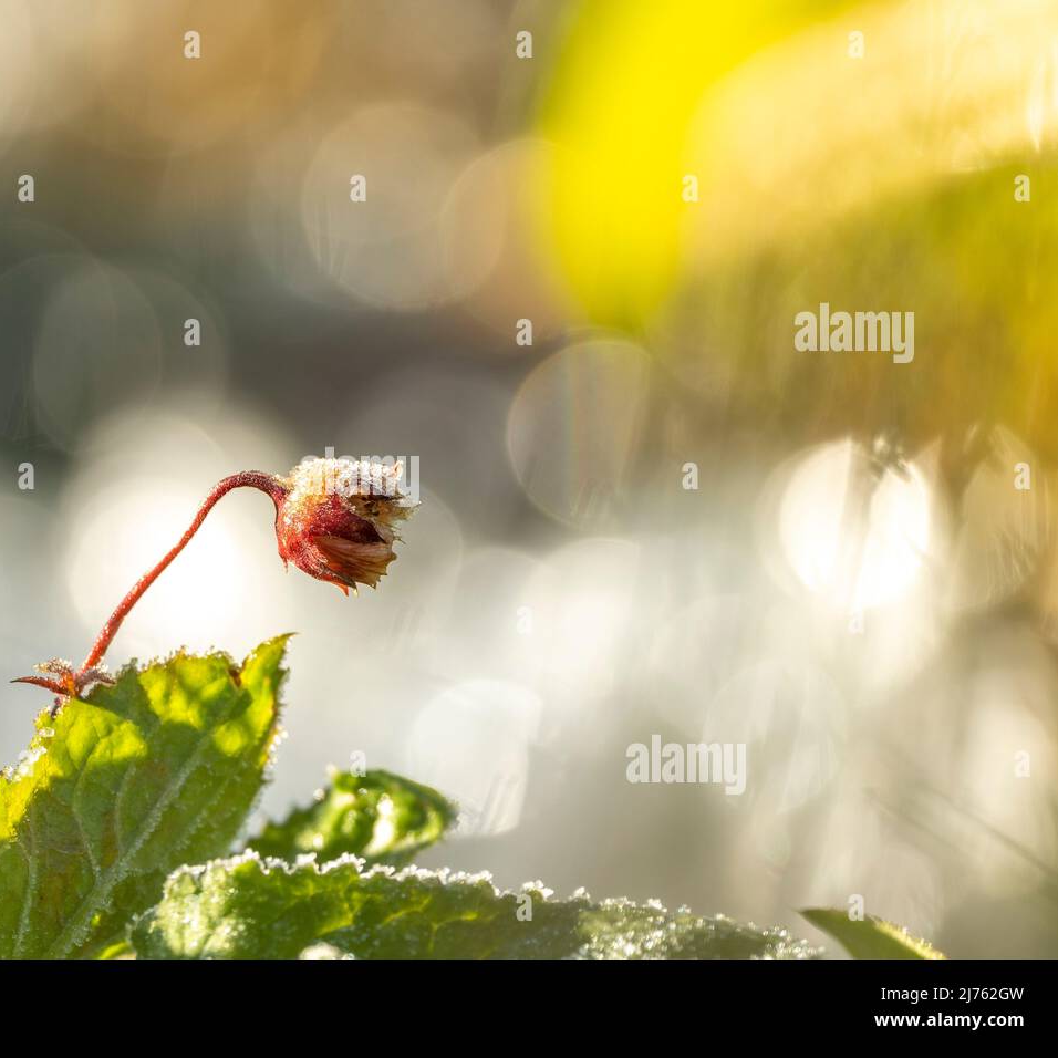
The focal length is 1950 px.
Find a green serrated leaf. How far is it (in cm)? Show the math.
Location: (413, 915)
Opposite edges: (143, 915), (810, 951)
Apparent size = √((810 − 143)² + (951 − 915)²) = 668 px
Actual size ≈ 5.7 cm
Distance from the camera = focal length × actual size ÷ apparent size = 1950 × 5.7 ÷ 668 = 16.6 cm
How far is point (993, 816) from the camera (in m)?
0.302
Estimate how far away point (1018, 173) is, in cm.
27.6
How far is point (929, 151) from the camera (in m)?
0.288
